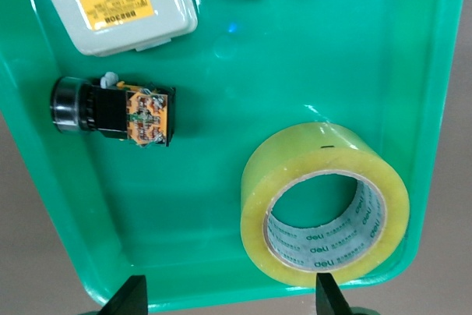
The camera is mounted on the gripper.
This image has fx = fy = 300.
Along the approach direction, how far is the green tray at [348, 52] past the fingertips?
4.0 cm.
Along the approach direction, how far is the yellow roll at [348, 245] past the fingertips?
6.1 cm.
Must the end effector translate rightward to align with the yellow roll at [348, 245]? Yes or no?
Yes.
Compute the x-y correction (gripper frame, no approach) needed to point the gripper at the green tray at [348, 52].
Right 7.2 cm, then up 13.2 cm.
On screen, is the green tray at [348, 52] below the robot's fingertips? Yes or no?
No.
